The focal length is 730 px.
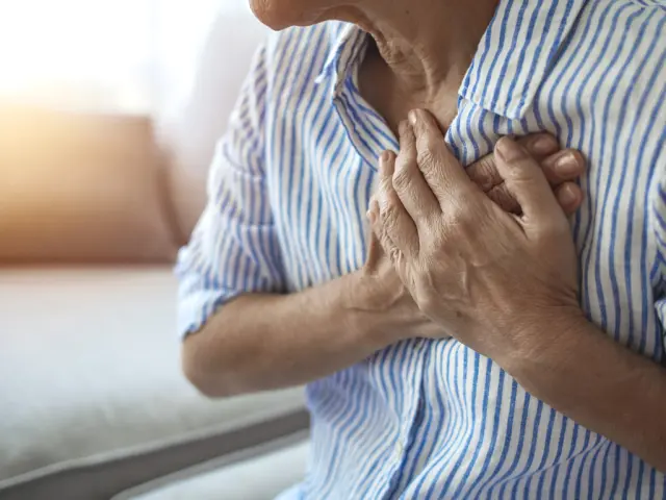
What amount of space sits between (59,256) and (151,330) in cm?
53

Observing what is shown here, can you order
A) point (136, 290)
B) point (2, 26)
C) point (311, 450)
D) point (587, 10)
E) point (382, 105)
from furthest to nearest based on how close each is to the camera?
point (2, 26) → point (136, 290) → point (311, 450) → point (382, 105) → point (587, 10)

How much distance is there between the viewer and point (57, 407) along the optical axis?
1.30 metres

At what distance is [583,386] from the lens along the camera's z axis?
615mm

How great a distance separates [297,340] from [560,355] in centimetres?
33

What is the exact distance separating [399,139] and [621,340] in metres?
0.29

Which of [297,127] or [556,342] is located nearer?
[556,342]

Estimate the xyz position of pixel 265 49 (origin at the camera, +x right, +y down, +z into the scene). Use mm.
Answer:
(-78, -234, 848)

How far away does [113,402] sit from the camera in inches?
52.8

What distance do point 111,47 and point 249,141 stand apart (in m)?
1.67

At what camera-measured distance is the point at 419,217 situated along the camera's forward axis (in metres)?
0.67

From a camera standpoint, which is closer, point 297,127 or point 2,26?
point 297,127

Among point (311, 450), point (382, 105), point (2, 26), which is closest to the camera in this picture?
point (382, 105)

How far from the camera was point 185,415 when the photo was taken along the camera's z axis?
1365 millimetres

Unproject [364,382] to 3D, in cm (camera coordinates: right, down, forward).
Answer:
(4, 16, 86)

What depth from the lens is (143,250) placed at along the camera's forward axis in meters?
2.05

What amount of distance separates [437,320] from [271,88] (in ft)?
1.10

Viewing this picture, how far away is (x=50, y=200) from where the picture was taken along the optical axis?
1.94 m

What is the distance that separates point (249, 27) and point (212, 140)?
343 millimetres

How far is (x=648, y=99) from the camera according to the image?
22.3 inches

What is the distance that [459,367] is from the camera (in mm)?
697

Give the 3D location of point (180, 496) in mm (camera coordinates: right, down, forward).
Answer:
(-242, 391, 1154)

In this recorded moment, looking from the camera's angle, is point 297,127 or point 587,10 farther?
point 297,127
